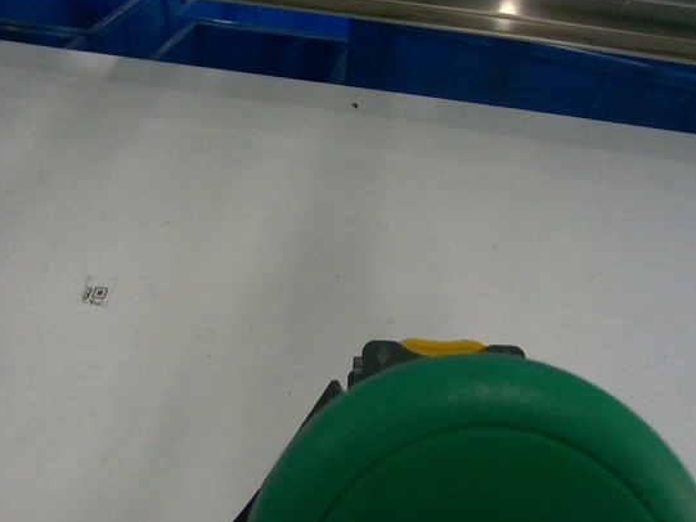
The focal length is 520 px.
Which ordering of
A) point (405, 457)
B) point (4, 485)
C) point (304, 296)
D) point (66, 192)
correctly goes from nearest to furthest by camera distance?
point (405, 457)
point (4, 485)
point (304, 296)
point (66, 192)

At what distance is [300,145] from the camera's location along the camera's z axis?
15.25 inches

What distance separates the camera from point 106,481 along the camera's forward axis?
240 mm

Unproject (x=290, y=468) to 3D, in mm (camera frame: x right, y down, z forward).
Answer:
(-8, 28, 68)

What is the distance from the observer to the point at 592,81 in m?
0.637

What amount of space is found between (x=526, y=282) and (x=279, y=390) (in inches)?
6.50

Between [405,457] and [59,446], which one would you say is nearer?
[405,457]

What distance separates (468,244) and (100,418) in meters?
0.233

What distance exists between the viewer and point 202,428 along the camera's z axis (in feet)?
0.840

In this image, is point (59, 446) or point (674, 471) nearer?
point (674, 471)

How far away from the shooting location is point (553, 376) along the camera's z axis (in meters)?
0.068

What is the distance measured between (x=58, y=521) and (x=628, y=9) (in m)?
0.417

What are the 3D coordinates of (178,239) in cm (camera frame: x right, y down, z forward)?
(-10.6, -1.3, 33.0)

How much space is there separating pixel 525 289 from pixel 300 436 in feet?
0.882

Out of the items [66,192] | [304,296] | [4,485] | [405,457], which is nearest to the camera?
[405,457]

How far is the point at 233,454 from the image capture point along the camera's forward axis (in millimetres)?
249

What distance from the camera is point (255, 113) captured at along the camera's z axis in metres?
0.409

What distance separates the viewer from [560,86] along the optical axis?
648 millimetres

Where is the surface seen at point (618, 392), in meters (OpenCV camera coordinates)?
(0.149, 0.073, 0.274)

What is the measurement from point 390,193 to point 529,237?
99 mm

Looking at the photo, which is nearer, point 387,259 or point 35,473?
point 35,473

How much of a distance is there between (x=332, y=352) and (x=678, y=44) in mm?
304

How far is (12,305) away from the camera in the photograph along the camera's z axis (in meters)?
0.299
